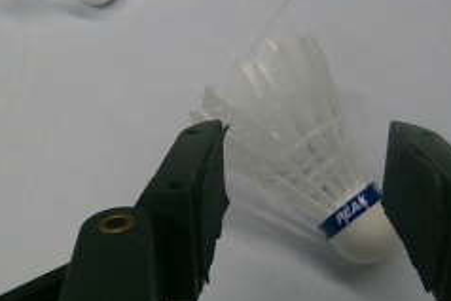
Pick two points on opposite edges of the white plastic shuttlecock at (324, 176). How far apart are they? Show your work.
Actual size ≈ 8.2 cm
Endpoints: (242, 62), (383, 258)
Size in pixels = sqrt((383 - 242)^2 + (258 - 62)^2) = 241 px
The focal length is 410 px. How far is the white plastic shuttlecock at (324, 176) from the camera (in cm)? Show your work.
Depth = focal length * actual size / size in pixels = 410 * 8.2 / 241 = 14.0 cm
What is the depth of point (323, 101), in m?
0.141
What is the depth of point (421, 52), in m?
0.202
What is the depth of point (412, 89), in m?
0.191
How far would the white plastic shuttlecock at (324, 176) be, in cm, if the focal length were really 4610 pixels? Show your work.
Depth = focal length * actual size / size in pixels = 4610 * 8.2 / 241 = 156.9 cm
